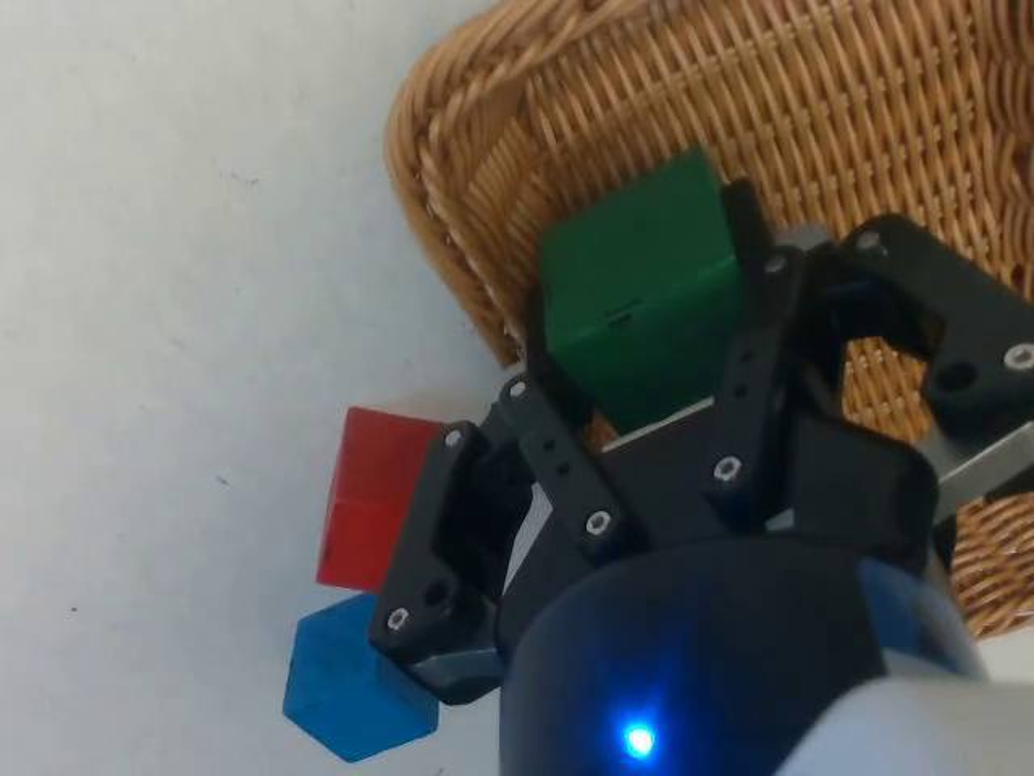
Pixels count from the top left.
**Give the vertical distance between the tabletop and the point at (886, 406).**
Relative to the tabletop, the height of the point at (886, 406) is 1.5 centimeters.

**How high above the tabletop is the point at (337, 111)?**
The point at (337, 111) is 0.0 centimeters above the tabletop.

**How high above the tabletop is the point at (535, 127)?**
Measured up from the tabletop, the point at (535, 127) is at 1.5 centimeters.

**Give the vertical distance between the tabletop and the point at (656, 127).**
Relative to the tabletop, the height of the point at (656, 127) is 1.5 centimeters.

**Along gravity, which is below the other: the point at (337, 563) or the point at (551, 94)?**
Of the point at (337, 563) and the point at (551, 94), the point at (551, 94) is lower.

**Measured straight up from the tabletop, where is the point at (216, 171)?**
Relative to the tabletop, the height of the point at (216, 171) is 0.0 centimeters.

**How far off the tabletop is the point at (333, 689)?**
Measured up from the tabletop, the point at (333, 689) is at 4.6 centimeters.

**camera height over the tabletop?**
The lens's height over the tabletop is 29.1 centimeters.

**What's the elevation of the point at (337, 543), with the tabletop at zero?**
Relative to the tabletop, the height of the point at (337, 543) is 4.9 centimeters.

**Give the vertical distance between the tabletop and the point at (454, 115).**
The point at (454, 115) is 7.0 centimeters above the tabletop.

